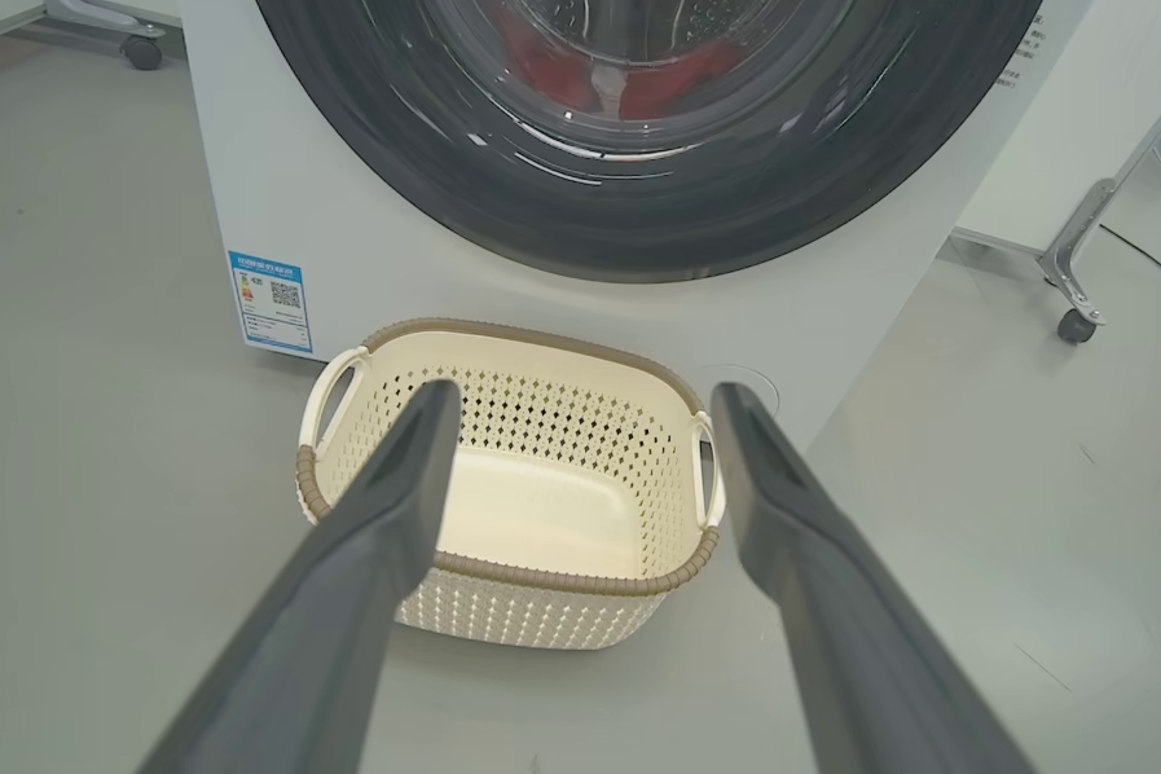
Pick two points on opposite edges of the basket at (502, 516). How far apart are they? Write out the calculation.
Actual size ≈ 24.6 cm
Edges: (479, 639), (538, 333)
Size in pixels = √((538 - 479)² + (639 - 333)²) = 312 px
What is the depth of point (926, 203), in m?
0.471
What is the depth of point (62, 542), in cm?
47.1
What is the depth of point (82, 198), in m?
0.785
